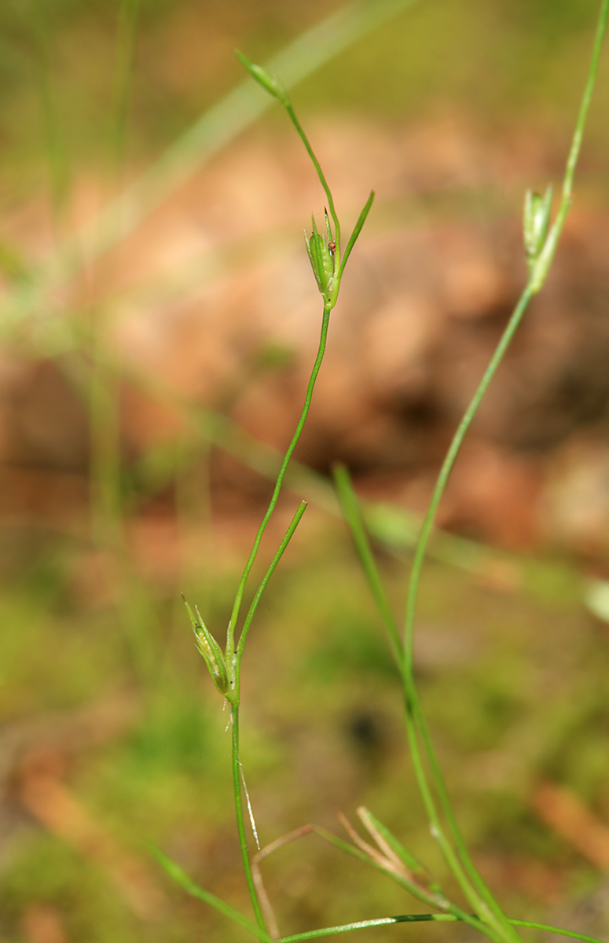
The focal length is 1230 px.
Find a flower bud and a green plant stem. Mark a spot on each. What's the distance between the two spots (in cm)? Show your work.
Flower bud: pixel (322, 258), depth ~ 6.0 cm
Green plant stem: pixel (274, 492), depth ~ 6.0 cm
Offset across the image ~ 1.2 cm
Depth offset = 6.0 - 6.0 = 0.0 cm
Total distance = sqrt(offset across the image**2 + depth offset**2) = sqrt(1.2**2 + 0.0**2) = 1.2 cm
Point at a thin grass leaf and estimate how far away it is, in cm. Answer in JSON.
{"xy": [367, 553], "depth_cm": 7.1}
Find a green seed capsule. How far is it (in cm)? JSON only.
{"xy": [209, 651], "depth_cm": 6.0}
